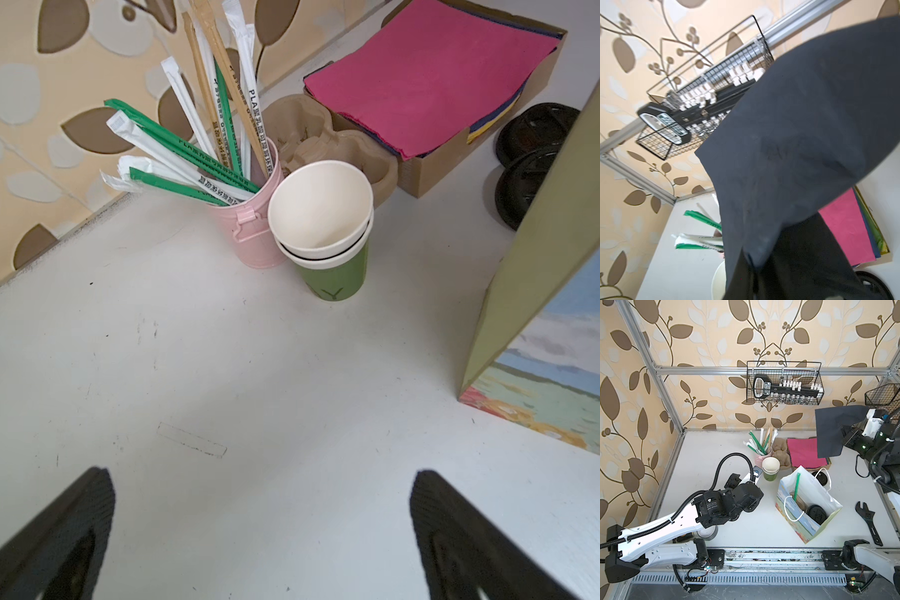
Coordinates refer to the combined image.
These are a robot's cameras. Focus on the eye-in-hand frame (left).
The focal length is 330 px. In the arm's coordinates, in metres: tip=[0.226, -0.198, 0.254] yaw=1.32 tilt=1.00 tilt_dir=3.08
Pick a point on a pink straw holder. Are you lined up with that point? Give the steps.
Pink straw holder: at (252, 228)
Going straight down, the gripper lands at: (338, 496)
Offset right in the image ≈ -0.055 m
Offset up in the image ≈ 0.235 m
Image right, in the arm's axes = (cos(yaw), sin(yaw)) = (cos(1.32), sin(1.32)) = (0.248, 0.969)
Image up, in the arm's axes = (-sin(yaw), cos(yaw)) = (-0.969, 0.248)
Move = offset right · image right + offset up · image up = -0.055 · (0.248, 0.969) + 0.235 · (-0.969, 0.248) = (-0.241, 0.005) m
Goal = tip + move = (0.226, -0.198) + (-0.241, 0.005) = (-0.015, -0.193) m
Length of the move = √((-0.241)² + 0.005²) = 0.241 m
Lined up (within 0.02 m)? 0.241 ≥ 0.02, so no
